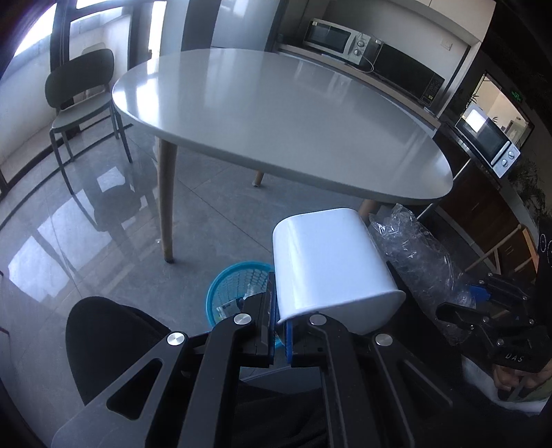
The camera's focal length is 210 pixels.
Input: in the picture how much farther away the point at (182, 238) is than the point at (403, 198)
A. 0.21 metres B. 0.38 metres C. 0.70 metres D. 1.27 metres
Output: C
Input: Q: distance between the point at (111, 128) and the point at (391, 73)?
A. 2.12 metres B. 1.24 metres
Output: A
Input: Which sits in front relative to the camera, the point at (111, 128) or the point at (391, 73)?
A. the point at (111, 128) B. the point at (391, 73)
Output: B
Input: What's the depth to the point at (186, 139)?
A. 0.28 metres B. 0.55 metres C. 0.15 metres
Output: C
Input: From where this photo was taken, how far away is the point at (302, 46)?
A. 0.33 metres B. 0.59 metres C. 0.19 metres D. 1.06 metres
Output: D
